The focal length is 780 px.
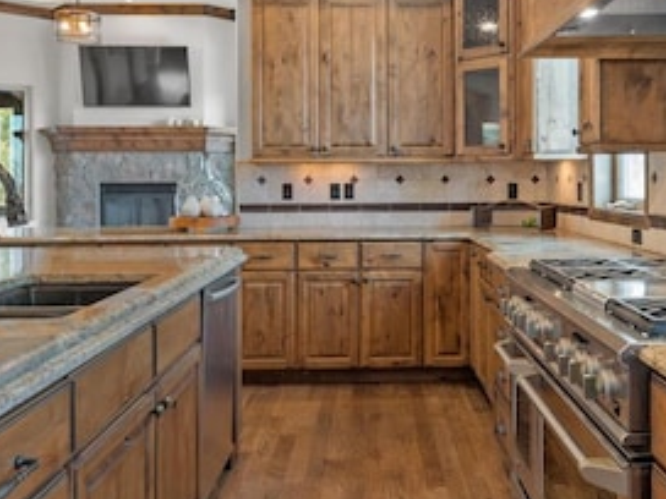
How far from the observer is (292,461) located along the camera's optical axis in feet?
11.3

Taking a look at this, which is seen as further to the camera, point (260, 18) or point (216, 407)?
point (260, 18)

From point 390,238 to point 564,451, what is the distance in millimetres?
2510

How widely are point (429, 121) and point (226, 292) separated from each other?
89.1 inches

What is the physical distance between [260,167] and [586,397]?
3.64 m

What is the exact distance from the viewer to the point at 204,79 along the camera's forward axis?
8.58 metres

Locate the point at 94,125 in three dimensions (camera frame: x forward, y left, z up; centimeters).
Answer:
(864, 257, 137)

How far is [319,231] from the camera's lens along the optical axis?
15.6ft

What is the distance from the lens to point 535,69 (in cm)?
430

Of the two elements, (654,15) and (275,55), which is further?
(275,55)

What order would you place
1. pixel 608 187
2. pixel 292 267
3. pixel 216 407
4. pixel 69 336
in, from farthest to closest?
pixel 292 267
pixel 608 187
pixel 216 407
pixel 69 336

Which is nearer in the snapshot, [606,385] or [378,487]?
[606,385]

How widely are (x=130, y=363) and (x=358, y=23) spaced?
10.9 ft

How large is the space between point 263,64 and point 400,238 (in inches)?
54.7

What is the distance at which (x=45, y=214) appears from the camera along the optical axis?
877cm

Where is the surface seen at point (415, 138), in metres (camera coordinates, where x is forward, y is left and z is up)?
(4.77, -0.51, 0.70)

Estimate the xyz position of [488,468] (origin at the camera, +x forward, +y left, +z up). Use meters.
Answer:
(3.28, -0.65, -0.89)

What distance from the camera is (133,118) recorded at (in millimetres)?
8655

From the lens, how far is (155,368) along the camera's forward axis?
83.7 inches

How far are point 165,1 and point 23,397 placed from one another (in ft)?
24.8

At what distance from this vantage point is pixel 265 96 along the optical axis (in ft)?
15.7

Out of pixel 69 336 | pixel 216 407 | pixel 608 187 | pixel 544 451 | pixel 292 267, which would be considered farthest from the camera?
pixel 292 267

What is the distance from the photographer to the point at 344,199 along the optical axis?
17.0 feet
